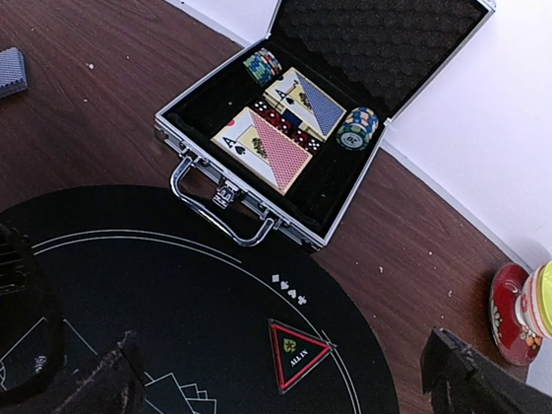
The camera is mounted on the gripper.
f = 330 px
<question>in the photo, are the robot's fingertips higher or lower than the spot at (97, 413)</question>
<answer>In the photo, the robot's fingertips appear higher than the spot at (97, 413).</answer>
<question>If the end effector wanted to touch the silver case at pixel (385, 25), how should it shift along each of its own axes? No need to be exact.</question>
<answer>Shift 0.11 metres to the right, 0.11 metres up and 0.31 metres forward.</answer>
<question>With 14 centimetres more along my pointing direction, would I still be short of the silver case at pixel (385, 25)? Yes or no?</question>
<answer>yes</answer>
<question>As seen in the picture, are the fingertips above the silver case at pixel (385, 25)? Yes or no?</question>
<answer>No.</answer>
